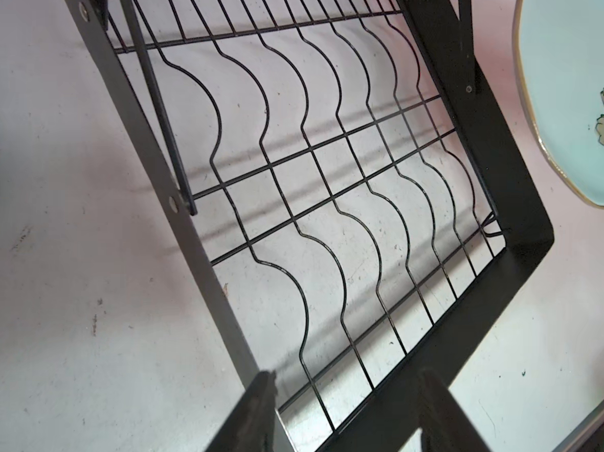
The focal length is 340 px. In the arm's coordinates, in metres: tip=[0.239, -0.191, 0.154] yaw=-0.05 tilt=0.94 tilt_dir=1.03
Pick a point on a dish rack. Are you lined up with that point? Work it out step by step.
Dish rack: at (328, 152)
Going straight down, the gripper lands at: (214, 357)
Offset right in the picture ≈ 0.065 m
Offset up in the picture ≈ 0.135 m
Picture right, in the arm's axes = (cos(yaw), sin(yaw)) = (cos(-0.05), sin(-0.05)) = (0.999, -0.050)
Picture up, in the arm's axes = (-sin(yaw), cos(yaw)) = (0.050, 0.999)
Move = offset right · picture right + offset up · picture up = 0.065 · (0.999, -0.050) + 0.135 · (0.050, 0.999) = (0.072, 0.132) m
Target = tip + move = (0.239, -0.191) + (0.072, 0.132) = (0.311, -0.059) m
Distance to move = √(0.072² + 0.132²) = 0.150 m
Lined up (within 0.02 m)? 0.150 ≥ 0.02, so no
